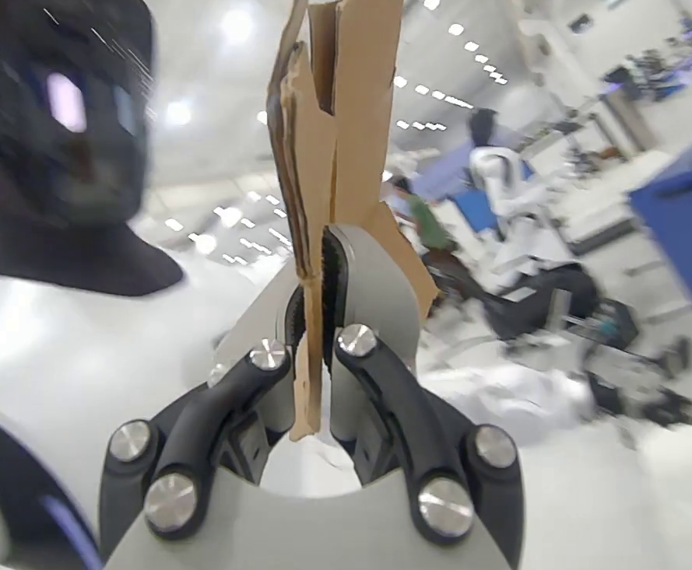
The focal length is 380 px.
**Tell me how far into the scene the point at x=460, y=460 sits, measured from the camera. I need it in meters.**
That's 0.071 m.

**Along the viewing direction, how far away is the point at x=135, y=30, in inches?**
Maybe 11.3 in.

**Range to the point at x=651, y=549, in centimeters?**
52.7 cm or so.

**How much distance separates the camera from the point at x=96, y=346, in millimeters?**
255 mm or so.

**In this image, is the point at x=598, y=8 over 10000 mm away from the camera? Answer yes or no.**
no

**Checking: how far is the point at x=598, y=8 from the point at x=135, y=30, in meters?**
About 7.738 m apart.

